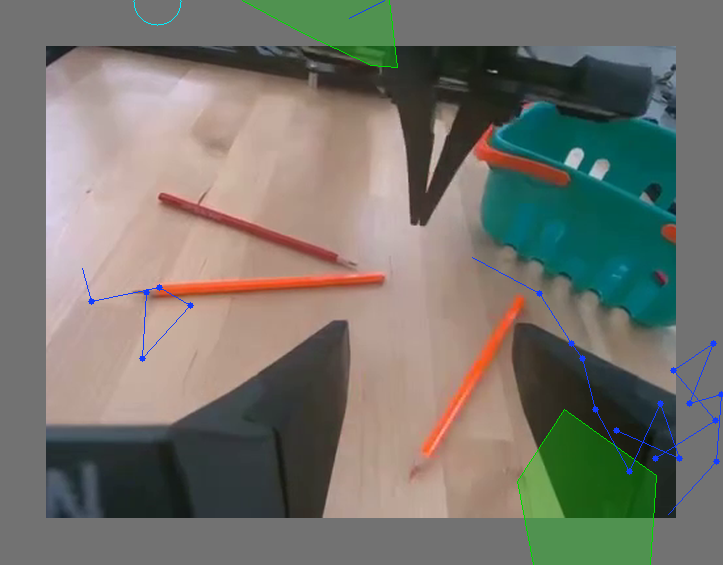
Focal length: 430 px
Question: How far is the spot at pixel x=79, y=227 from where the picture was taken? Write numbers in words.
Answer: three hundred thirty-four millimetres

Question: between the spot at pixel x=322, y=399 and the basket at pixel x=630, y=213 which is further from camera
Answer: the basket at pixel x=630, y=213

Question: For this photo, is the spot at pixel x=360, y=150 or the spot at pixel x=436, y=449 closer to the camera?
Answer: the spot at pixel x=436, y=449

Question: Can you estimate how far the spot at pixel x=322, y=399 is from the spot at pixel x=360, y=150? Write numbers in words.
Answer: four hundred nineteen millimetres

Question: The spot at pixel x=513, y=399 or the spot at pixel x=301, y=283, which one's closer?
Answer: the spot at pixel x=513, y=399

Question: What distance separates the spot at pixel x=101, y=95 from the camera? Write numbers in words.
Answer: four hundred eighty millimetres

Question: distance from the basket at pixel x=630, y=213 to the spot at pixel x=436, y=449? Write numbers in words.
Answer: one hundred ninety-eight millimetres

